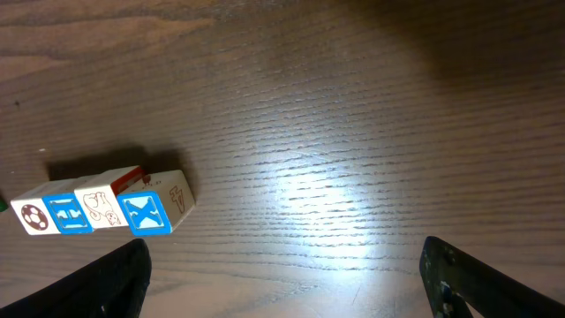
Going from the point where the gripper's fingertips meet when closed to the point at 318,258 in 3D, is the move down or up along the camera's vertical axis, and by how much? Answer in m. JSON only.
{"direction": "down", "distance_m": 0.033}

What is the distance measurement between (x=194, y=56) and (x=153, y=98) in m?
0.039

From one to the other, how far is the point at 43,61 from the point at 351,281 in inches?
9.77

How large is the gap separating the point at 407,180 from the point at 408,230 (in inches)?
1.29

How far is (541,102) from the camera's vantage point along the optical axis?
0.132 m

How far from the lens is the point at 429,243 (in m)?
0.092

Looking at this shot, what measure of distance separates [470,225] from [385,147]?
6.8 cm

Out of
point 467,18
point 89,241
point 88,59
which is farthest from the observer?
point 89,241

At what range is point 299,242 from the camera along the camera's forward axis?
0.191 meters

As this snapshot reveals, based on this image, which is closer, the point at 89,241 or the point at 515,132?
the point at 515,132

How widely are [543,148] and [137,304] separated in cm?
18.7

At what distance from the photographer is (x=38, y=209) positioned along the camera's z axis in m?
0.190

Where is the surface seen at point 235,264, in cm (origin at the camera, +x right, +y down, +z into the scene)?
(-3.3, 7.9, 21.1)

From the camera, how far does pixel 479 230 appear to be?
0.528 feet

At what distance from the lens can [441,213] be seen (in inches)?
6.38

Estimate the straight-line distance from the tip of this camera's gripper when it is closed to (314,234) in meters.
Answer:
0.095

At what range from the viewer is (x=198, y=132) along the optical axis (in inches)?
6.95

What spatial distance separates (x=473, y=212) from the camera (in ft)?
0.518

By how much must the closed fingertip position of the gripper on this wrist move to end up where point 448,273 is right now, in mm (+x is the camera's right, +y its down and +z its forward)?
(48, -2, -14)

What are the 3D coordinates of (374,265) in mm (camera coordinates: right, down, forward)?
(61, 70, 185)

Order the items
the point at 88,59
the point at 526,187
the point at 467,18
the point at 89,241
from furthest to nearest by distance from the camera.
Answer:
the point at 89,241, the point at 88,59, the point at 526,187, the point at 467,18

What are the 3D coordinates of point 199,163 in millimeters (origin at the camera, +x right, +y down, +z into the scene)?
(-51, 4, 185)

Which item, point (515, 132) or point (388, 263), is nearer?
point (515, 132)

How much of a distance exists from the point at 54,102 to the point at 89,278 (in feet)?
0.583

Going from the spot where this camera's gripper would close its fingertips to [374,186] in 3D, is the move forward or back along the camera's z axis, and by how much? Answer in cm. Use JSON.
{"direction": "forward", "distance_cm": 7.0}

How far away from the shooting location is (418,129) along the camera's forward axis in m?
0.148
